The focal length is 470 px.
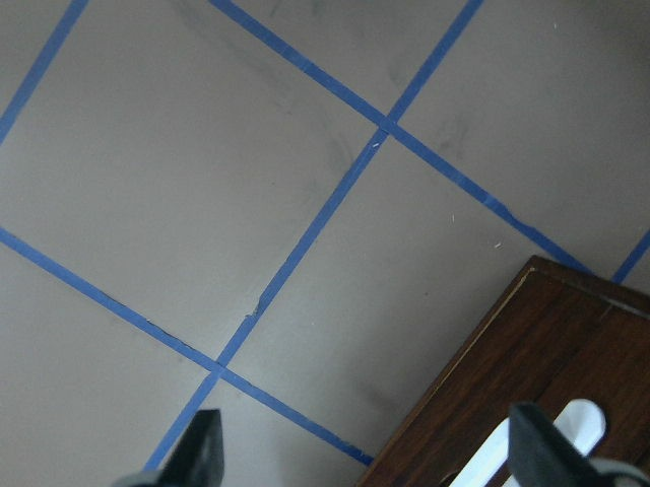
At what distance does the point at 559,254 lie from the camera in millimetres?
397

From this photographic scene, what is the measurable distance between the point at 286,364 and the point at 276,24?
0.272 metres

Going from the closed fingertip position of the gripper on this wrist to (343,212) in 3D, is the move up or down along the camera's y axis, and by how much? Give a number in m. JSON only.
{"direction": "up", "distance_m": 0.083}

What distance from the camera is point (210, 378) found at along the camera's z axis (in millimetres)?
395

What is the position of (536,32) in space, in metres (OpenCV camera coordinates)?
(0.161, -0.162, 0.366)

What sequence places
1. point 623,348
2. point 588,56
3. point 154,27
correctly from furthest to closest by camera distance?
point 588,56 → point 154,27 → point 623,348

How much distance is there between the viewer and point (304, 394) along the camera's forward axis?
1.324ft

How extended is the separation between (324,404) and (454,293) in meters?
0.147

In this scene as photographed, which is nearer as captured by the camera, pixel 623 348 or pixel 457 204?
pixel 623 348

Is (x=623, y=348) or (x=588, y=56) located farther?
(x=588, y=56)

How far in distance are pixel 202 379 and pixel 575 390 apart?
0.920 feet

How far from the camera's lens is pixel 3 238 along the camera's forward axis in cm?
36.6

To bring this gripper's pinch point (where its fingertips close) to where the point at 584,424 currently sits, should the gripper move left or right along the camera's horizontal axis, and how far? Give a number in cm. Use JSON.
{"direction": "right", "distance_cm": 12.5}

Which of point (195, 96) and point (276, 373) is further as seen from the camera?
point (276, 373)

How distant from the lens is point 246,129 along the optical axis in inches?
14.36

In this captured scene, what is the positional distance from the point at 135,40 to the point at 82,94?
0.058m

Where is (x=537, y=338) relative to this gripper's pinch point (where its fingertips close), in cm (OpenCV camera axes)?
(13.2, 0.8, 16.5)

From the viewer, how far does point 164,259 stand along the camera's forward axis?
0.377 metres

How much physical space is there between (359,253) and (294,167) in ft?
0.285

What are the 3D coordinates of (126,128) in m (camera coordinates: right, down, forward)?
(-0.156, -0.086, 0.359)

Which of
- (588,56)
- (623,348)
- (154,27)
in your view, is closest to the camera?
(623,348)

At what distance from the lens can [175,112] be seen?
1.179 feet

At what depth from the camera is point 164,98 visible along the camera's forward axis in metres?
0.357

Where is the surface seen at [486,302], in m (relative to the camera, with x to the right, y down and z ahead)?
(0.133, 0.053, 0.400)

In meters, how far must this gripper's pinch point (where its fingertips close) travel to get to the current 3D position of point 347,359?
0.245

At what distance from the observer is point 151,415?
1.305 ft

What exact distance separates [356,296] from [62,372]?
25.2cm
